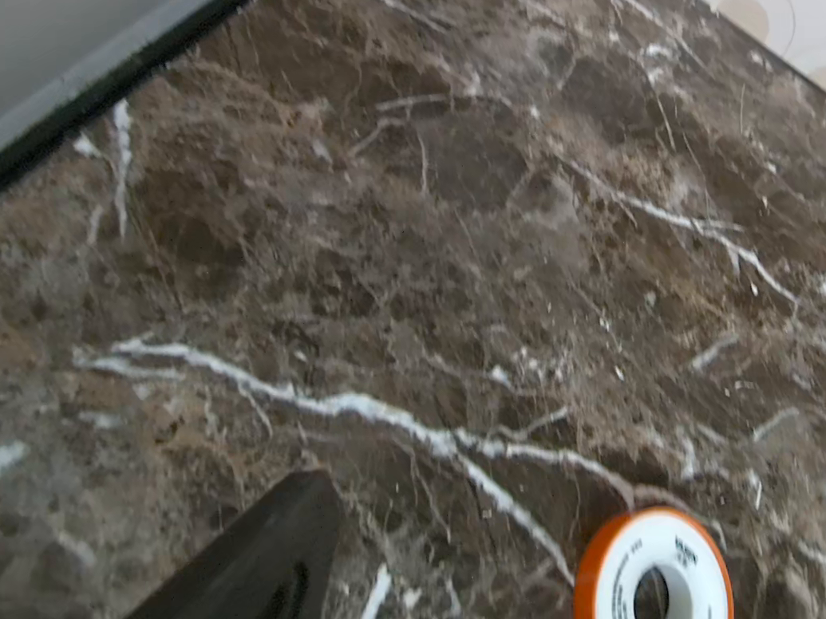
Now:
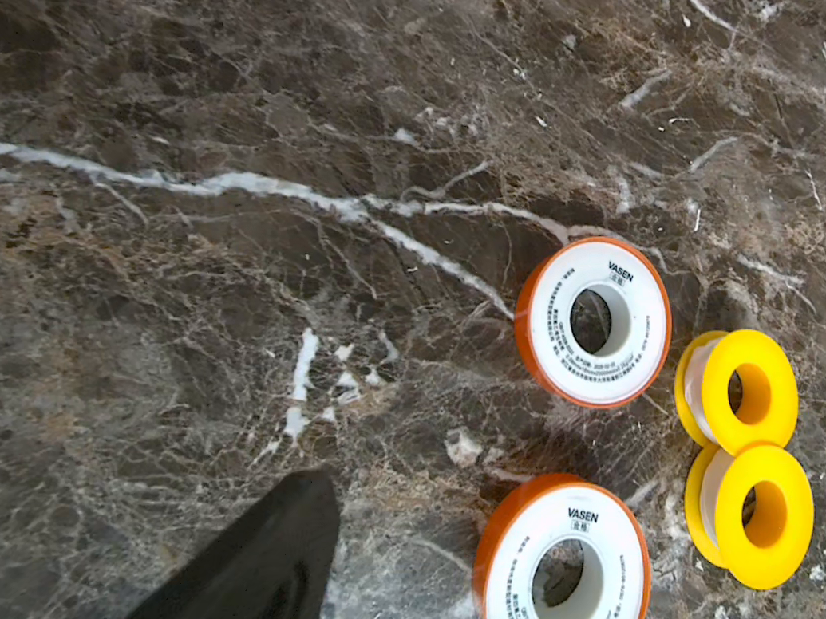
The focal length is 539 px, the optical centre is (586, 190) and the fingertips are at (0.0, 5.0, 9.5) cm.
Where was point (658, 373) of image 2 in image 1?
out of view
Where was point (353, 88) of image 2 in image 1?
[464, 324]
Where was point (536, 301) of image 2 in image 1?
[602, 574]
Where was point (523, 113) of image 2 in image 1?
[604, 363]
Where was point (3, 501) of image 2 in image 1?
out of view
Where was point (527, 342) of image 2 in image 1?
out of view
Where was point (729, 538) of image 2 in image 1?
out of view
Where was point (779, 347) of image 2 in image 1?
out of view
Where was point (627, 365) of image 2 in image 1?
out of view
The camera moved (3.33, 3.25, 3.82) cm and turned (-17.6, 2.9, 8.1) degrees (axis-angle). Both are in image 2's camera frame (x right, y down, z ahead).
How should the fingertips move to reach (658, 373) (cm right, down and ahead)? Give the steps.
In image 1: out of view, so can't triangulate
Estimated depth ~ 25.1 cm
Right of the camera ~ 3.3 cm
Down from the camera ~ 8.0 cm
From the fingertips = (right, down, depth) - fingertips = (3.3, 8.0, 25.1) - (0.0, 5.0, 9.5) = (3.3, 3.0, 15.6) cm
Between the fingers? no
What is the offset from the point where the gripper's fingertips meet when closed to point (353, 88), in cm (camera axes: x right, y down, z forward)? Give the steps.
In image 1: (464, 324)
Lens distortion: small
Corrected for the turn = (464, 324) rotated by (17.6, -2.9, -8.1) degrees = (448, 174)
Parallax in x = 448 - 353 = 95 px
Pixels from centre = 448 - 586 = -138 px
Depth = (focal length * move right - pixels from centre * move ahead) / parallax = (539 * 3.33 - (-138) * 3.82) / 95 = (1794.87 - (-527.16)) / 95 = 2322.03 / 95 = 24.4 cm
Right of the camera ~ -10.6 cm
Down from the camera ~ -4.3 cm
From the fingertips = (right, down, depth) - fingertips = (-10.6, -4.3, 24.4) - (0.0, 5.0, 9.5) = (-10.6, -9.3, 14.9) cm
Between the fingers? no
